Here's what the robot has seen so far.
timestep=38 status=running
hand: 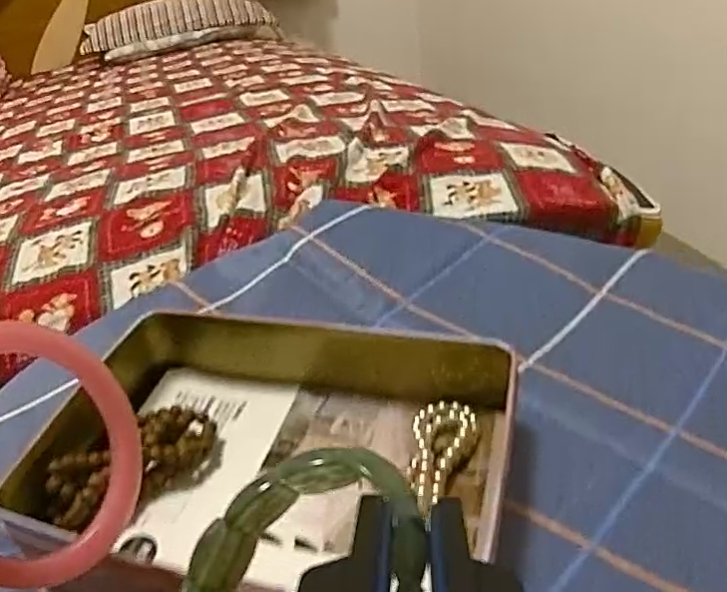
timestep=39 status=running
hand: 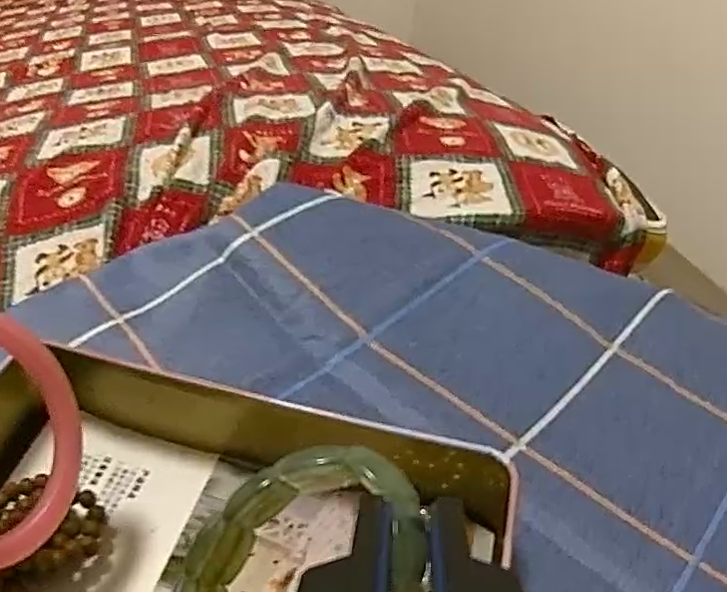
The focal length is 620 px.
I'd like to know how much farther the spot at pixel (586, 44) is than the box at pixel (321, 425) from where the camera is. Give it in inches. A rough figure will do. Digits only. 53
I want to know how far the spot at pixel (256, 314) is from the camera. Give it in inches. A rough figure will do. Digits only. 12
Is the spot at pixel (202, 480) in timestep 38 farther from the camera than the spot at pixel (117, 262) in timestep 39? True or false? false
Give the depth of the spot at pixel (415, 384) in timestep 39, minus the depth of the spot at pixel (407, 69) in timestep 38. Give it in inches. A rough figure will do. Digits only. -90
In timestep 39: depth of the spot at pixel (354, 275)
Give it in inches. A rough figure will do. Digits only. 13
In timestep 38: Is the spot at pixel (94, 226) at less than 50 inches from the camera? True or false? true
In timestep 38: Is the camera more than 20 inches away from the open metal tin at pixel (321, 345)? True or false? false
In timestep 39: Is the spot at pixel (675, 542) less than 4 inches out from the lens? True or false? false
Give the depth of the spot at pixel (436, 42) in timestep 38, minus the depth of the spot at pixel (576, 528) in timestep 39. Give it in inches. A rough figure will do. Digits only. 86
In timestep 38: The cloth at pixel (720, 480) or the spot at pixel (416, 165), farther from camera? spot at pixel (416, 165)
